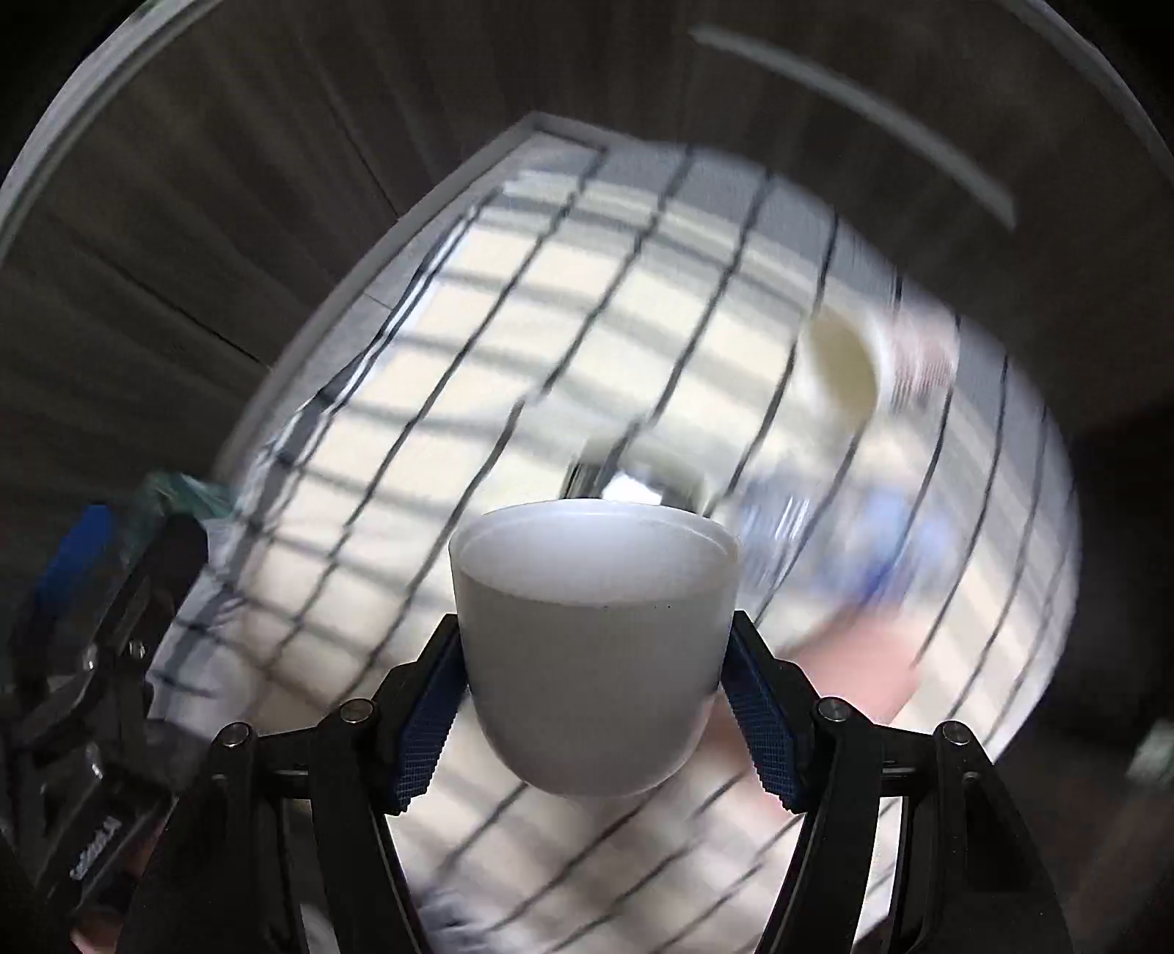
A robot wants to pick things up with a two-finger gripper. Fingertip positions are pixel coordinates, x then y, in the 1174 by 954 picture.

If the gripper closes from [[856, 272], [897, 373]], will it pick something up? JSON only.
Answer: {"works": false, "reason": "finger_hits_object"}

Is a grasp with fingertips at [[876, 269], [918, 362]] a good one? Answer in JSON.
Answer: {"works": false, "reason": "finger_hits_object"}

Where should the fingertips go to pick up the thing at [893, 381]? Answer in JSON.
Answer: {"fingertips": [[875, 319], [920, 420]]}

